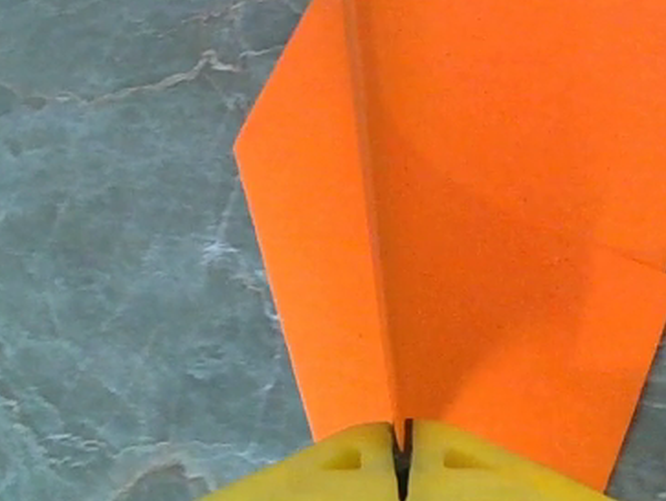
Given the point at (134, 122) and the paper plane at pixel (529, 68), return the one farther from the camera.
point at (134, 122)
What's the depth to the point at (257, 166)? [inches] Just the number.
6.3
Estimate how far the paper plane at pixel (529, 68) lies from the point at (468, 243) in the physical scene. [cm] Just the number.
3.6
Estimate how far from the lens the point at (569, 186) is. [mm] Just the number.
121
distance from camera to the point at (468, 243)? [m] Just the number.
0.126
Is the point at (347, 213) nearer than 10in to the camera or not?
yep
